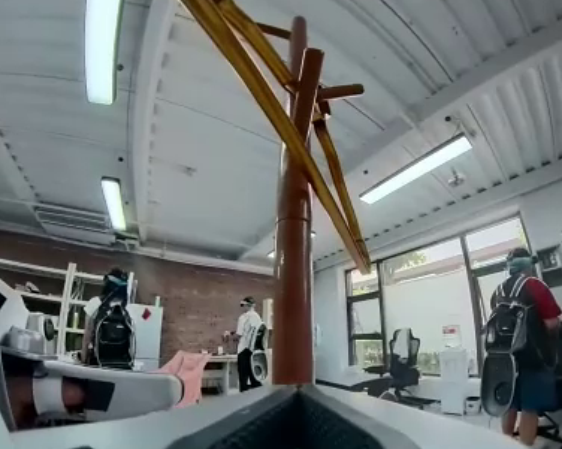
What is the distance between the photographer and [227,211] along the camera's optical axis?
11.487 feet

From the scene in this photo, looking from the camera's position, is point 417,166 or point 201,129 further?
point 201,129

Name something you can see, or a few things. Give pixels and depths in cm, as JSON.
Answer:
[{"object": "rack", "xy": [295, 225], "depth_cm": 19.2}]

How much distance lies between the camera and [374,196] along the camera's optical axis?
2327 millimetres

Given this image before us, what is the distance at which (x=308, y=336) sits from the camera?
15.5 cm

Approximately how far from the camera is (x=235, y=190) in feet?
9.899

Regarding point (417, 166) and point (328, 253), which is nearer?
point (417, 166)

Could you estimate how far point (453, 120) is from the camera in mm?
1722

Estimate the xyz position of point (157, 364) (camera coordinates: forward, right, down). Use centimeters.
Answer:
(293.2, -202.4, 209.7)

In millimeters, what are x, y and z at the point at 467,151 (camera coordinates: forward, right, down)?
(2009, 1963, -887)

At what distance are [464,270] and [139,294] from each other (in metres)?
5.514

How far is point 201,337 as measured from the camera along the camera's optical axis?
3.934 meters

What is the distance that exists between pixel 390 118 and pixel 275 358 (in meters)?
2.262

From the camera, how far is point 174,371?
2470 millimetres

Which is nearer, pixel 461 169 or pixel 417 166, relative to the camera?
pixel 417 166

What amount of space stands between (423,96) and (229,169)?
207.2cm

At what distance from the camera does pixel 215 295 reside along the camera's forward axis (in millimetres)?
4412

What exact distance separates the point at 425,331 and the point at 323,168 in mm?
2926
